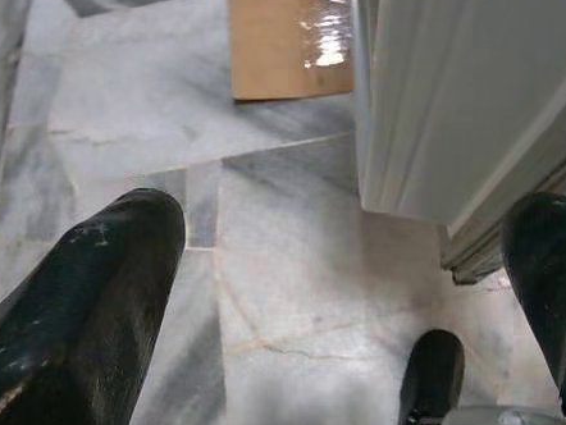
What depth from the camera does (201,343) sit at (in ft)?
2.355

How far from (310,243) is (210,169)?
7.63 inches

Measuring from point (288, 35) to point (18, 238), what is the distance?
52.8 centimetres

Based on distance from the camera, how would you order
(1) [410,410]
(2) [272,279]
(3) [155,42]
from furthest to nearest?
(3) [155,42], (2) [272,279], (1) [410,410]

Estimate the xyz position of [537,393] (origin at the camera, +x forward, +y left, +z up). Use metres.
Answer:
(0.637, -0.318, -0.227)

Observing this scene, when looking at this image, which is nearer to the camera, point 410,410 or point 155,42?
point 410,410

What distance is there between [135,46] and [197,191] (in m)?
0.296

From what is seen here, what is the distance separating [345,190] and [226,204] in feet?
0.580

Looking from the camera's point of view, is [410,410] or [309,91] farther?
[309,91]

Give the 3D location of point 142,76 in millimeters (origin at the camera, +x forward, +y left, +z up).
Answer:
(862, 232, 227)

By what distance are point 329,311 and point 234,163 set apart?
26.4 cm

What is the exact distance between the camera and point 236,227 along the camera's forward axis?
0.759 m

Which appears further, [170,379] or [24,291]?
[170,379]

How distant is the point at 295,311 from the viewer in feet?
2.333

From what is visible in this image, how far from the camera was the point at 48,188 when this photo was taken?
828 millimetres

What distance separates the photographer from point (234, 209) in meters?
0.767

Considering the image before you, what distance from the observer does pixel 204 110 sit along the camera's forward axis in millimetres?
826

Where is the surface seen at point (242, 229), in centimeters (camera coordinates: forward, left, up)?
(75.6, 5.7, -2.4)

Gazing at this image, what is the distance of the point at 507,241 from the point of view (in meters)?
0.099

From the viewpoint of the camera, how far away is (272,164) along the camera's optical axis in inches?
30.72

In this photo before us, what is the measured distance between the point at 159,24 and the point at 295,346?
1.911 feet

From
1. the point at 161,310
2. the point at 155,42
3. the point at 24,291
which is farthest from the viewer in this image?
the point at 155,42

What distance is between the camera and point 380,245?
0.719m
